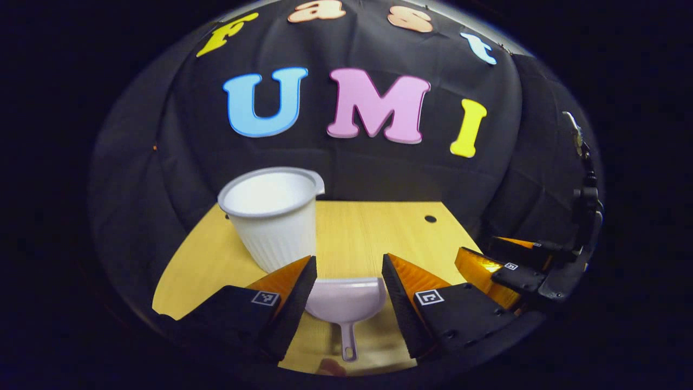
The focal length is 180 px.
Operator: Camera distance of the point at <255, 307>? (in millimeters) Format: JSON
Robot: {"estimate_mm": 57}
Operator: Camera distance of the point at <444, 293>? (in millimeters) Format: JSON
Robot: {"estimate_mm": 66}
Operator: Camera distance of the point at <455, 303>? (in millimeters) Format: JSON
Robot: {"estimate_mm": 56}
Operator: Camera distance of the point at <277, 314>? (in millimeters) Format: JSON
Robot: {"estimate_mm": 58}
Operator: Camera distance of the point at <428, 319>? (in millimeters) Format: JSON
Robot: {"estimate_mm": 50}
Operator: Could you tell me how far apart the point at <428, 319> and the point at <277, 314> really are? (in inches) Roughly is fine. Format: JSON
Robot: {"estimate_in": 3}
